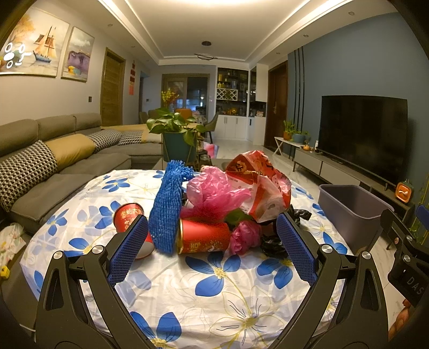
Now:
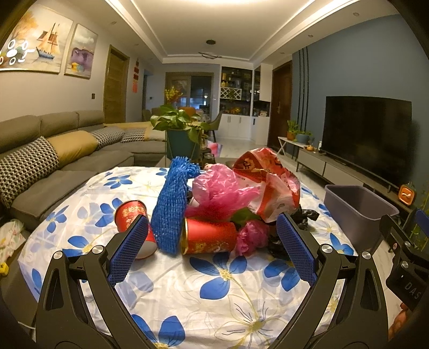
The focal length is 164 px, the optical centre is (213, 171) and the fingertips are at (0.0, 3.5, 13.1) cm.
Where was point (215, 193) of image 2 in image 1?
[208, 195]
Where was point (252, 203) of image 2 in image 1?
[245, 204]
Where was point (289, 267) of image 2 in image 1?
[281, 265]
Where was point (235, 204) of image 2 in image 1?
[228, 205]
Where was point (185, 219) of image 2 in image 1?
[180, 220]
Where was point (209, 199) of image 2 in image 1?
[202, 201]
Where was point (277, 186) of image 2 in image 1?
[268, 188]
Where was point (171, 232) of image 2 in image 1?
[167, 232]
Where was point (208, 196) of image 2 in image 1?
[202, 198]
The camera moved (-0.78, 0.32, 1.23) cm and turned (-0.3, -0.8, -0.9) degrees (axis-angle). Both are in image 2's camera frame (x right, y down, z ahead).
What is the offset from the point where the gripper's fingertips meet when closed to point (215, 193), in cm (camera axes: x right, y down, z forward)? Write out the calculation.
Same point in image 1: (208, 195)
Lens distortion: small
Corrected for the turn = (208, 195) rotated by (0.3, 0.8, 0.9) degrees = (210, 194)
Shift in x = 210 − 215 = -5 px, too small to triangulate
Depth by eye ≈ 27.3 cm
Right of the camera ≈ 0.5 cm
Down from the camera ≈ 3.8 cm
From the fingertips = (right, down, depth) − fingertips = (0.5, 3.8, 27.3) − (0.0, 3.5, 13.1) = (0.5, 0.3, 14.2) cm
Between the fingers? no
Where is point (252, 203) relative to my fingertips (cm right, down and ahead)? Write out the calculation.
Same point in image 1: (245, 204)
Lens distortion: small
Corrected for the turn = (245, 204) rotated by (0.3, 0.8, 0.9) degrees = (247, 204)
Shift in x = 247 − 252 = -5 px, too small to triangulate
Depth by eye ≈ 27.8 cm
Right of the camera ≈ 7.0 cm
Down from the camera ≈ 5.6 cm
From the fingertips = (right, down, depth) − fingertips = (7.0, 5.6, 27.8) − (0.0, 3.5, 13.1) = (7.0, 2.1, 14.7) cm
Between the fingers? no
